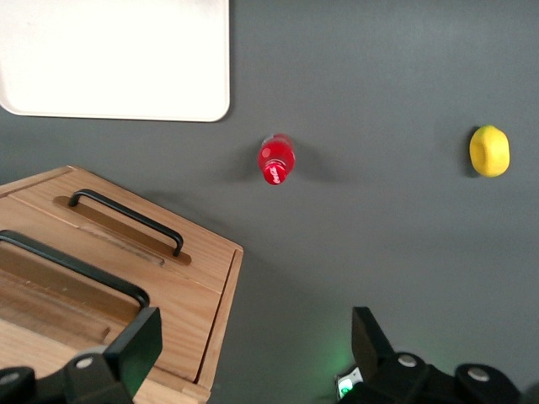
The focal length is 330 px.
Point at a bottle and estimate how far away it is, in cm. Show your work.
Position in the image: (275, 155)
Endpoints: (258, 162), (293, 156)
Size in the image = √((293 − 258)² + (162 − 156)²) = 36 px
Actual size ≈ 4.9 cm
Depth = focal length × actual size ÷ size in the image = 330 × 4.9 ÷ 36 = 44.9 cm
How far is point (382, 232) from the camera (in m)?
0.599
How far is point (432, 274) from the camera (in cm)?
62.9
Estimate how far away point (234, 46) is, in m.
0.498
